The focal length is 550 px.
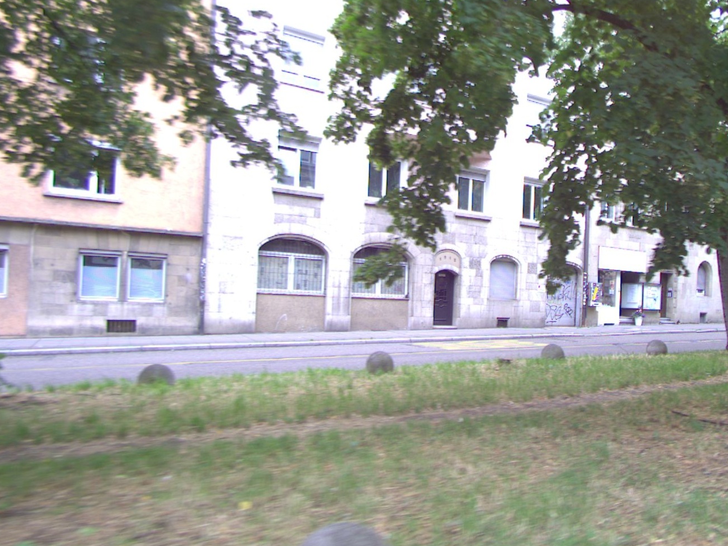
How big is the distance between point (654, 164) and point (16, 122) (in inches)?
274

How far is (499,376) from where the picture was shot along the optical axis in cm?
792

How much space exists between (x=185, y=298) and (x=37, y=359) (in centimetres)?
593

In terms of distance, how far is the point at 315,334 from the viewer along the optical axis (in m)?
16.6

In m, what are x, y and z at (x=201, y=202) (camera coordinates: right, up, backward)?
(-4.81, 2.02, -17.50)

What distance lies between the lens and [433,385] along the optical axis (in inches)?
300

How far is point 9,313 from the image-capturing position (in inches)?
618

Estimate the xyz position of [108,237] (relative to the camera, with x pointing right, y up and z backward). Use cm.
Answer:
(-708, 94, -1658)

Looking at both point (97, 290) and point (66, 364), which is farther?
point (97, 290)

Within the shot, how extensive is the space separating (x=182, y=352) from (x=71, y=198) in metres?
6.47

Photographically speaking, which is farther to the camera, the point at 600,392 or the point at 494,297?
the point at 494,297

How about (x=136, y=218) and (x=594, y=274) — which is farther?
(x=594, y=274)

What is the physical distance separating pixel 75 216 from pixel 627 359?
1460cm

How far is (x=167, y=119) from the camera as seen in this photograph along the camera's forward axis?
479cm

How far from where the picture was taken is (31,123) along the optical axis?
6474 millimetres

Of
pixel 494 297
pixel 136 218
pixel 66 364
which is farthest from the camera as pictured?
pixel 494 297

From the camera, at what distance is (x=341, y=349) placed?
44.5 ft

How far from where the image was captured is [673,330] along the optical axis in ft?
70.2

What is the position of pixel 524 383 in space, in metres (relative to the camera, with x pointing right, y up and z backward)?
(2.25, -1.48, -7.50)

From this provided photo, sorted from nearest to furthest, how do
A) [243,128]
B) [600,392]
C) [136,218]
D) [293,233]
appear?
1. [243,128]
2. [600,392]
3. [136,218]
4. [293,233]

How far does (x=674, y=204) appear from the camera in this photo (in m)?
5.53

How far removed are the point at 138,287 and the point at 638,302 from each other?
21.7 meters

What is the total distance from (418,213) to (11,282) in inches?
515
